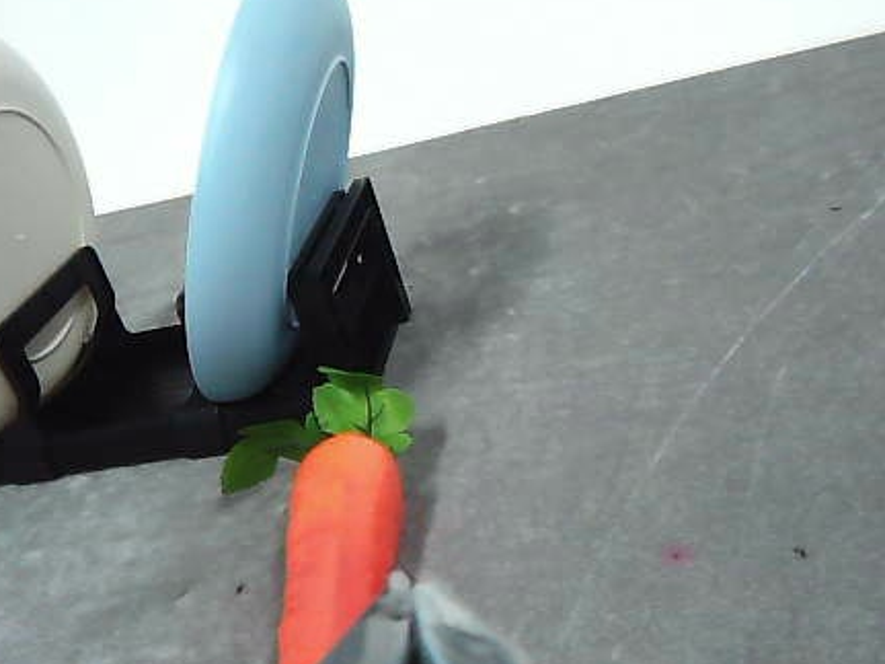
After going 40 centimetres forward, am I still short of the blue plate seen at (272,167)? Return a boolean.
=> false
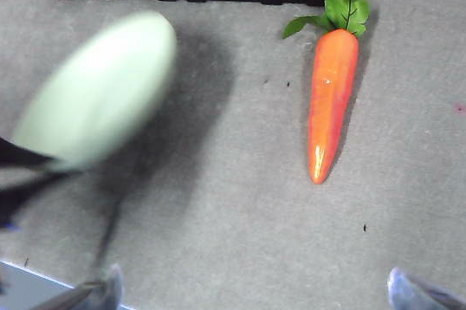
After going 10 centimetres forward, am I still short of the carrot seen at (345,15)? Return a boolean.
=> true
